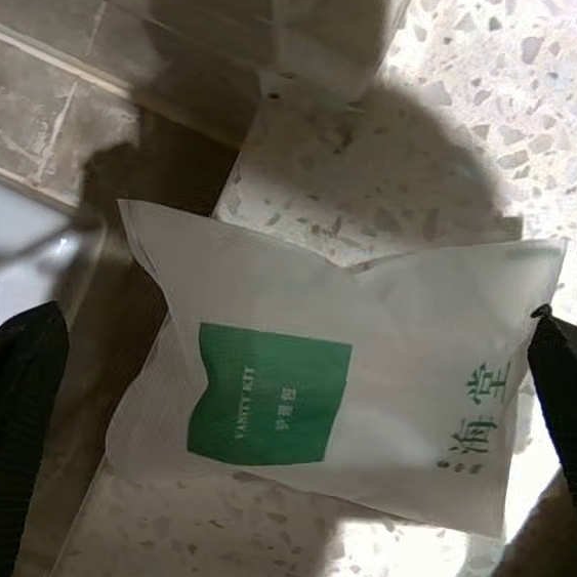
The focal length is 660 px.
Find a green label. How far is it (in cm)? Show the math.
Pixel: (236, 437)
Endpoints: (205, 391), (337, 411)
Apparent size = √((337 − 205)² + (411 − 391)²) = 134 px
True size ≈ 3.0 cm
Depth = focal length × true size / apparent size = 660 × 3.0 / 134 = 14.8 cm
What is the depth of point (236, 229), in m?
0.14
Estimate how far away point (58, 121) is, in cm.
40.0
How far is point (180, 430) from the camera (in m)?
0.15
